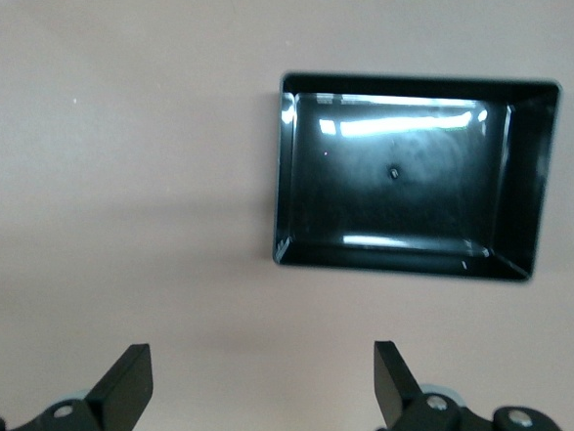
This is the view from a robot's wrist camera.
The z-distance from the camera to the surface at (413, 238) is 22.0 in.
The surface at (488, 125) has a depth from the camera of 20.6 in.
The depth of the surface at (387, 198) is 21.8 in.
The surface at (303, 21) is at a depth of 20.7 in.
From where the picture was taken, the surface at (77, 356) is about 25.6 in away.
